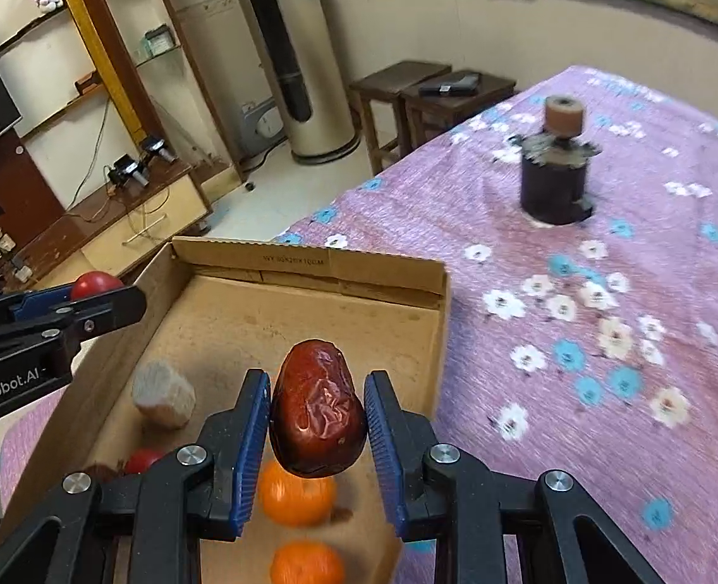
For this image, determine the depth of the wrinkled red date at (317,409). Answer: 104 mm
How do the surface at (153,414) and the surface at (219,221) compare, which is closer to the camera? Answer: the surface at (153,414)
How much is the distance from the wrinkled red date at (317,409) to the surface at (396,431)? Answer: 26 mm
How far is the surface at (607,495) from where the picture was taken? Answer: 149 mm
Which is closer: the surface at (334,0), the surface at (265,349)? Answer: the surface at (265,349)
What distance separates the surface at (396,431) from the camera? Answer: 88 mm
